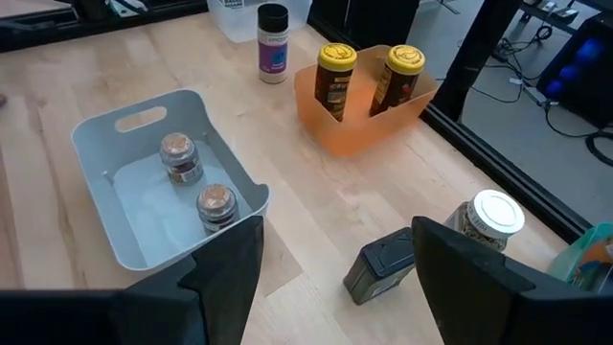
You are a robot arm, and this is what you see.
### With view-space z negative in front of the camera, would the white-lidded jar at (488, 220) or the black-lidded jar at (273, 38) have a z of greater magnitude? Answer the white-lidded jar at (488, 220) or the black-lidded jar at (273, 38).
the black-lidded jar

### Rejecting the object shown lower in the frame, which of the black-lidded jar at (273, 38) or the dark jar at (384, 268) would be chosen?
the black-lidded jar

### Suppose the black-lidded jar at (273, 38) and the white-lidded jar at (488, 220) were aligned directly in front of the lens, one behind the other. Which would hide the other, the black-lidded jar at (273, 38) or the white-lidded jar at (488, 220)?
the white-lidded jar

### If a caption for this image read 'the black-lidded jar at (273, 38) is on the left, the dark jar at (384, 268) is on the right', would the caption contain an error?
no

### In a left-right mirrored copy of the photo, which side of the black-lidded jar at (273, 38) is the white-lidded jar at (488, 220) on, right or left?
left

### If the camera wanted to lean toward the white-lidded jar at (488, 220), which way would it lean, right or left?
right

